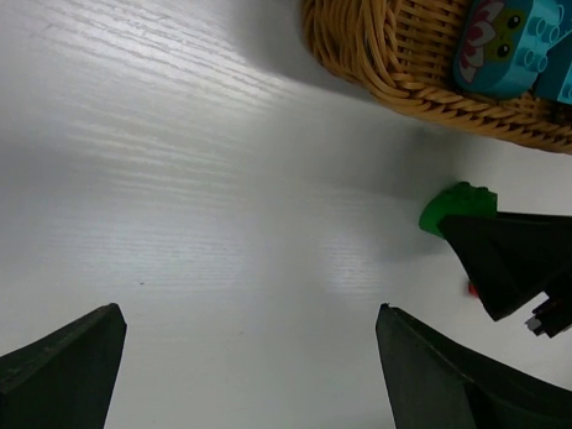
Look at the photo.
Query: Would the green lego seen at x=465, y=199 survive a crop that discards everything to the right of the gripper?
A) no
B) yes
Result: A
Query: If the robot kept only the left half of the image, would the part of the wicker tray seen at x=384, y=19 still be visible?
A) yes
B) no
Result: B
